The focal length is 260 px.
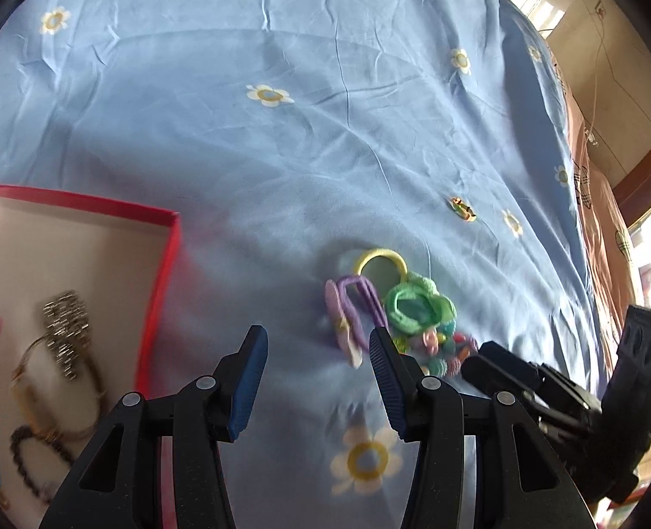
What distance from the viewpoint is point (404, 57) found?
27.8 cm

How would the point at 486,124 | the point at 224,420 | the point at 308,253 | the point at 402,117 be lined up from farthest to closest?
1. the point at 486,124
2. the point at 402,117
3. the point at 308,253
4. the point at 224,420

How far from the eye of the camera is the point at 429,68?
0.296 metres

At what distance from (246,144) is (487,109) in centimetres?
42.6

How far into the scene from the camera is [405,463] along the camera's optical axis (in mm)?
122

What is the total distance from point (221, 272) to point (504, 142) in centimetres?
50.6

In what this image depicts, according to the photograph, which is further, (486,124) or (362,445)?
(486,124)

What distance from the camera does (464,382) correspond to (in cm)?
15.7

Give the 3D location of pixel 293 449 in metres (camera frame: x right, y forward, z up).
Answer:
(-0.016, 0.111, -0.095)

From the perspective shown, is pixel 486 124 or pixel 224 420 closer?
pixel 224 420

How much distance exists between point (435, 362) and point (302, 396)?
0.293 feet

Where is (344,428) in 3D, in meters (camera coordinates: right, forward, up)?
(0.011, 0.125, -0.090)

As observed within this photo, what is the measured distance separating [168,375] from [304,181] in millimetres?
143

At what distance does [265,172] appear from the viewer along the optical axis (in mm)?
162

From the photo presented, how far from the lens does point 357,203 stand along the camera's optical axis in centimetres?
17.7

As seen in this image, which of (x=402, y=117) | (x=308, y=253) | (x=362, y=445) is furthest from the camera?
(x=402, y=117)

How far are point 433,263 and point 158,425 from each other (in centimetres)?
18.1

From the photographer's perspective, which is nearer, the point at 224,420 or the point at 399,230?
the point at 224,420

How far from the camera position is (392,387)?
0.266ft

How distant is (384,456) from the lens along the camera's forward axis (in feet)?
0.402

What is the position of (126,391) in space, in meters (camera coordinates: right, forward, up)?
(-0.100, 0.094, -0.064)

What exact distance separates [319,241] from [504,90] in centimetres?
54.0

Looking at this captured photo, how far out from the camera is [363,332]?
0.140 metres
